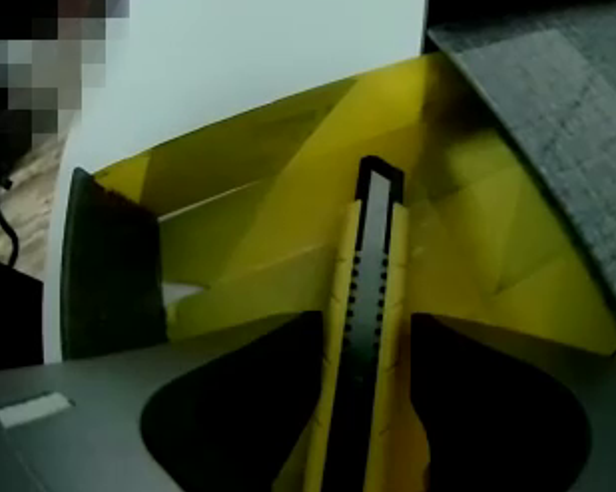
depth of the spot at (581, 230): 5.7 cm
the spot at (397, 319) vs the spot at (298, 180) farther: the spot at (298, 180)
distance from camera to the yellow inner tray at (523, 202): 11.3 cm
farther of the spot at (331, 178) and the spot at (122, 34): the spot at (122, 34)
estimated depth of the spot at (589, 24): 6.8 cm
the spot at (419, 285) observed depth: 11.8 cm
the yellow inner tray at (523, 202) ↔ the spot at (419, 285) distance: 6.2 cm
